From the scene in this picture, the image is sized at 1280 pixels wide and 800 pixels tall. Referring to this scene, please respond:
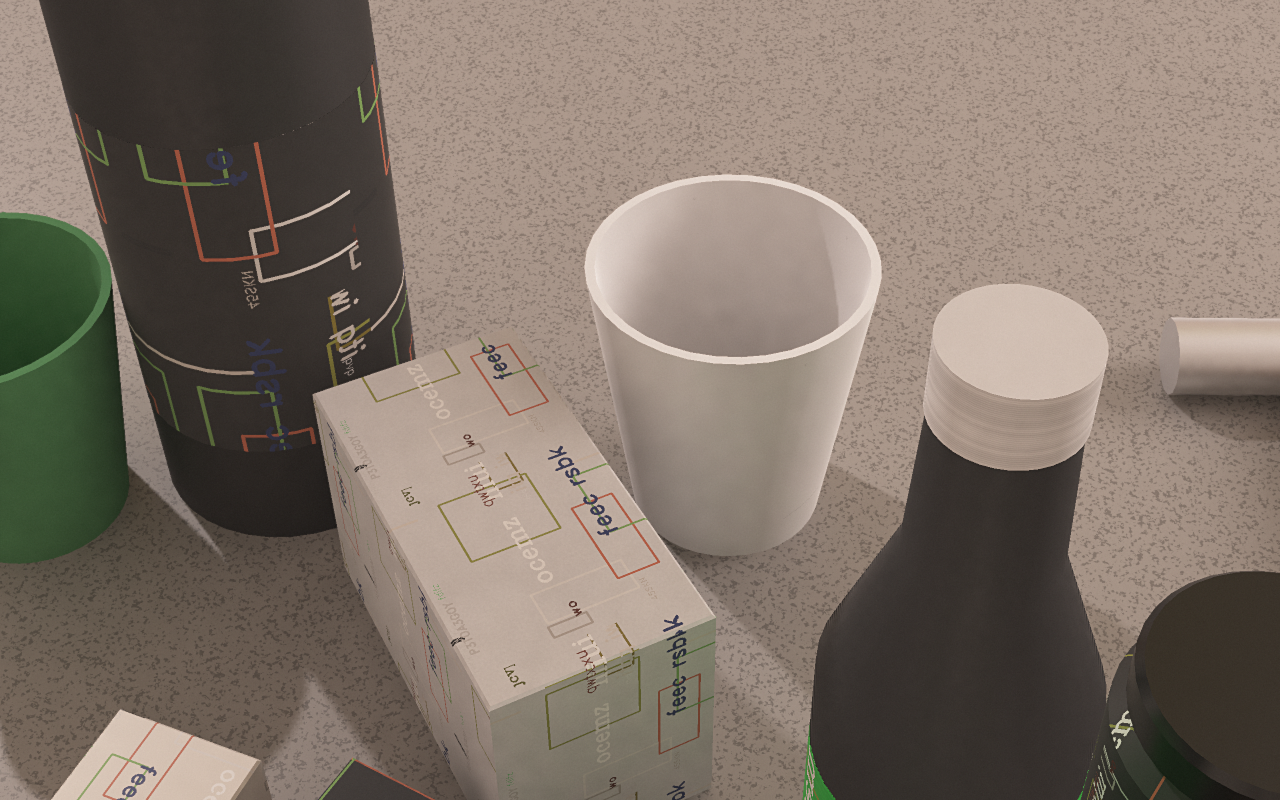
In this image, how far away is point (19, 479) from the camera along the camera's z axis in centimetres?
55.0

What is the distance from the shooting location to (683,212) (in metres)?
0.571

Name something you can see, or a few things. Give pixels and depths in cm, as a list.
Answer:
- box (518, 582): 47.3 cm
- cup (730, 296): 59.2 cm

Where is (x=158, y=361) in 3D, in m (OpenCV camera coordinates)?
(-0.147, -0.012, 0.550)

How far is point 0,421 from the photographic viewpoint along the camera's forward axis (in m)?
0.528

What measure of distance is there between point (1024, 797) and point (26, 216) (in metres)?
0.372

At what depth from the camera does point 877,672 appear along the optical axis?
1.162ft

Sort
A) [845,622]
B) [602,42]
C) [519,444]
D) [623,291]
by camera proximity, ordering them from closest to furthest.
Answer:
1. [845,622]
2. [519,444]
3. [623,291]
4. [602,42]

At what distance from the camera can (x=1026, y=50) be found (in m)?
0.792

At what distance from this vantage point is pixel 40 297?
588 millimetres

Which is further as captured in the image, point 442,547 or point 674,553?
point 674,553

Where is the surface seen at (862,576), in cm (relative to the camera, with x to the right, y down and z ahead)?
(4.6, 3.6, 36.9)

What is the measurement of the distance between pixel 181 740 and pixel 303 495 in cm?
10.2

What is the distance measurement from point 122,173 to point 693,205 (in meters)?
0.176

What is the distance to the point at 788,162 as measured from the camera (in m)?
0.735

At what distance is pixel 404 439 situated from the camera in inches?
20.14

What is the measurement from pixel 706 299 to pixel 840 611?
23.3 centimetres

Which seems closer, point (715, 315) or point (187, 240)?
point (187, 240)
